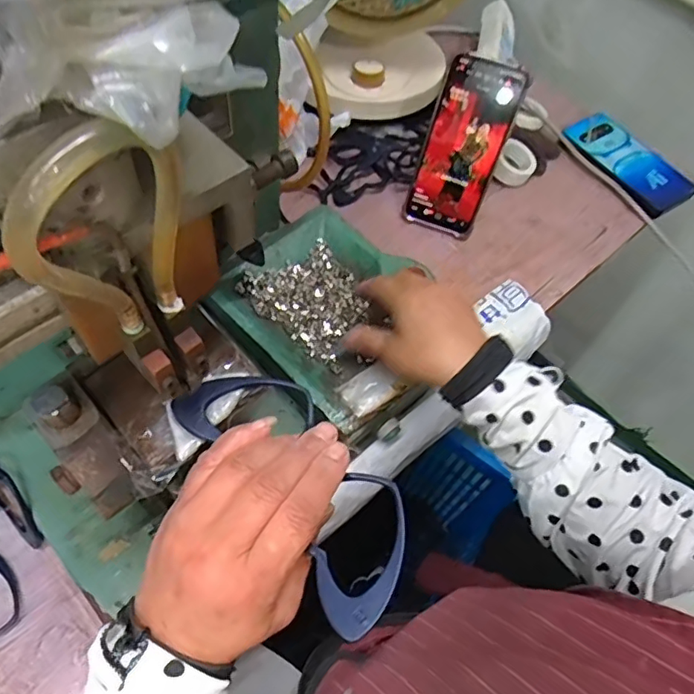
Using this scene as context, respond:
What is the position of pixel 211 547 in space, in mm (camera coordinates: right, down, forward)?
(-59, 87, 236)

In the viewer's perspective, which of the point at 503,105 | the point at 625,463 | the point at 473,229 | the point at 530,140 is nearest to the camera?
the point at 625,463

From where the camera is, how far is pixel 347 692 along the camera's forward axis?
0.292 meters

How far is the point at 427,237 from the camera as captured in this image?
62.8 centimetres

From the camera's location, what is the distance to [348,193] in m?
0.639

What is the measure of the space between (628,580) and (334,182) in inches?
19.02

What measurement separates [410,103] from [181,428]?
49.8 centimetres

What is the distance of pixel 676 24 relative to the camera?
2.600 feet

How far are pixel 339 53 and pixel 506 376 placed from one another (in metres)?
0.492

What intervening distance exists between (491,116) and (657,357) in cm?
78.6

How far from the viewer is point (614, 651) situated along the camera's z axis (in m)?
0.247

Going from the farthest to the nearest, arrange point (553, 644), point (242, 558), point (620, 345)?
point (620, 345)
point (553, 644)
point (242, 558)

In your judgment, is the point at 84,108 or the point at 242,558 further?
the point at 242,558

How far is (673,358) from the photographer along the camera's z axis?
1110mm

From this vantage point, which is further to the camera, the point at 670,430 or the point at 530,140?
the point at 670,430

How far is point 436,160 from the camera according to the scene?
597 mm

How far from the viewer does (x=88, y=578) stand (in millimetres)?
371

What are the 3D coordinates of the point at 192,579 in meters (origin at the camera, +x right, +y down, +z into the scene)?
(-0.067, 0.101, 0.234)

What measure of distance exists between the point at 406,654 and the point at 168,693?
0.408 ft

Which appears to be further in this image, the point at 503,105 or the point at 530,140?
the point at 530,140

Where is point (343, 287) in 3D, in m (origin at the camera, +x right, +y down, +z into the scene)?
(-0.004, -0.053, 0.506)

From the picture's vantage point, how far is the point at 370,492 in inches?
19.07
